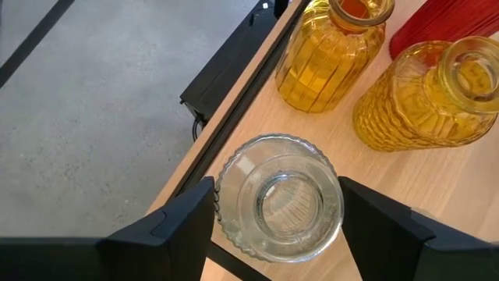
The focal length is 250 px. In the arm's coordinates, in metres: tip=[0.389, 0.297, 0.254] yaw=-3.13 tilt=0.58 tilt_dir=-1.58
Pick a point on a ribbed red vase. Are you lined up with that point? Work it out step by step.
Ribbed red vase: pixel (447, 19)
Spot straight below the gripper: (275, 187)
Error right in the picture ~ 0.138 m
Error up in the picture ~ 0.126 m
Picture right, in the arm's axes = (cos(yaw), sin(yaw)) = (cos(-3.13), sin(-3.13)) = (-1.000, -0.012)
Picture up, in the arm's axes = (-sin(yaw), cos(yaw)) = (0.012, -1.000)
Move = error right * picture right + error up * picture up = 0.138 * (-1.000, -0.012) + 0.126 * (0.012, -1.000) = (-0.136, -0.128) m
Target = tip + move = (0.389, 0.297) + (-0.136, -0.128) = (0.253, 0.169) m
Length of the move = sqrt((-0.136)**2 + (-0.128)**2) = 0.187 m
Lined up (within 0.02 m)? 0.187 >= 0.02, so no
